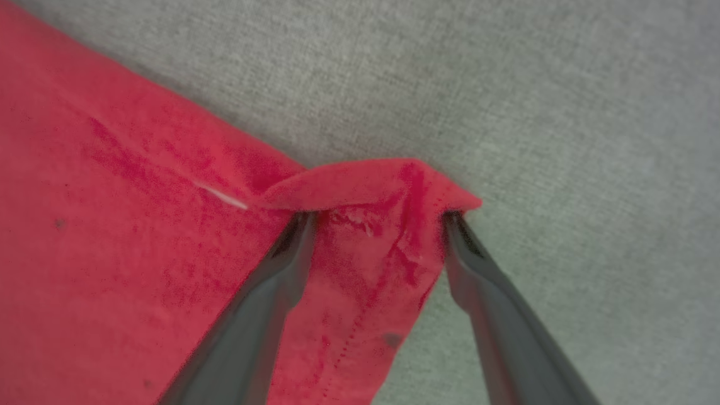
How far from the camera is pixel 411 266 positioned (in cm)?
9.6

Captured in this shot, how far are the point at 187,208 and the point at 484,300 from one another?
8.6 centimetres

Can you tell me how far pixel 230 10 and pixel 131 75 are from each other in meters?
0.032

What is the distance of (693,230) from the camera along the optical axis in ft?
0.320

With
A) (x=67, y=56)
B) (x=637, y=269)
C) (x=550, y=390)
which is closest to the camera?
(x=550, y=390)

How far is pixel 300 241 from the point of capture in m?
0.086

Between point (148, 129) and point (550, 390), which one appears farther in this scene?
point (148, 129)

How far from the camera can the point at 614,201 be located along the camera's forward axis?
9.4 cm

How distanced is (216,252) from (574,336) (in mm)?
126

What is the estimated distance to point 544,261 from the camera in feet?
0.320

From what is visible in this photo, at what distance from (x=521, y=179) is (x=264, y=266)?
77 millimetres

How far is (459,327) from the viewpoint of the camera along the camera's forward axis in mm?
102

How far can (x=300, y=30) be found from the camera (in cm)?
7.9

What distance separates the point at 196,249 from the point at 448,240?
0.252 feet

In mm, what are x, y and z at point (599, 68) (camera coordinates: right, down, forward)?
(69, -39, 84)

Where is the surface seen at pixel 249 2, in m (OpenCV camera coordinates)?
(-0.028, -0.051, 0.078)

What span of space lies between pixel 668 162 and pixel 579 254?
0.040 m

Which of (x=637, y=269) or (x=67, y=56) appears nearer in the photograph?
(x=67, y=56)

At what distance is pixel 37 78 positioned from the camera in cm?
8.1

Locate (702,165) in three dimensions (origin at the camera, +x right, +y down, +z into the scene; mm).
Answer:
(112, -12, 92)

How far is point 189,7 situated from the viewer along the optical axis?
0.254ft

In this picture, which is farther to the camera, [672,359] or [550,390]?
[672,359]

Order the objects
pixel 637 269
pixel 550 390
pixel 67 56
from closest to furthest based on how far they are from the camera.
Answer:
pixel 550 390 < pixel 67 56 < pixel 637 269
